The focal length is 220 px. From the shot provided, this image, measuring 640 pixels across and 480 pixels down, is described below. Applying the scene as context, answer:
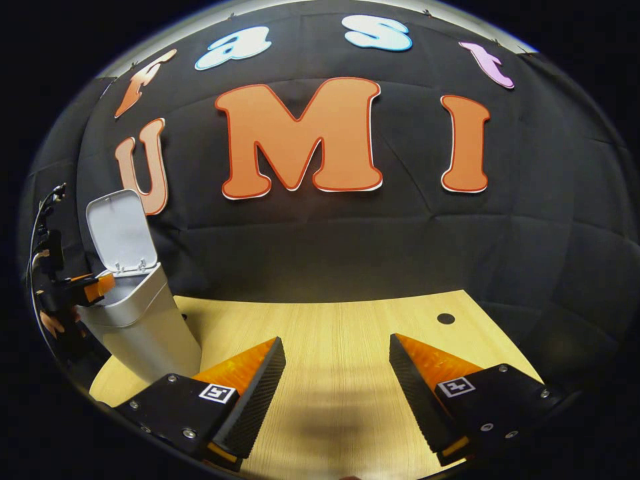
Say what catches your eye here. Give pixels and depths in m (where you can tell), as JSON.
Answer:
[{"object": "wooden desktop", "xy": [335, 320], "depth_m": 0.578}, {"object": "bin", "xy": [141, 333]}]

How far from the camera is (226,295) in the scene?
641mm

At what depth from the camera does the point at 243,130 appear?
0.407 metres

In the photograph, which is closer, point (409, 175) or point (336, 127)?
point (336, 127)

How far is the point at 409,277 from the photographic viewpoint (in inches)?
23.49

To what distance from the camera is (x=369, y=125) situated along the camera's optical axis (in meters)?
0.405

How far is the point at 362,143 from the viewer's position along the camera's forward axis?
16.68 inches

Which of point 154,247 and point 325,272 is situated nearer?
point 154,247

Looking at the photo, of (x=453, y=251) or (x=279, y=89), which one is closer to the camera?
(x=279, y=89)

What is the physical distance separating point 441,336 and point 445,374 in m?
0.509

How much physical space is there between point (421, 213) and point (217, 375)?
0.547 metres

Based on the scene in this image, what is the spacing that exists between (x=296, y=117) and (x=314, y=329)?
606 mm

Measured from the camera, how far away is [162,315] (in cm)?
31.9

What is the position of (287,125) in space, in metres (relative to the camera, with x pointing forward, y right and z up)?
(0.403, -0.074, 0.285)

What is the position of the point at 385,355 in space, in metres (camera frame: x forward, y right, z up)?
(0.430, 0.157, -0.315)

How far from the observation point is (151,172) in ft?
1.458

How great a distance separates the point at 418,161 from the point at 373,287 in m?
0.418

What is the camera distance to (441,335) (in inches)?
17.97
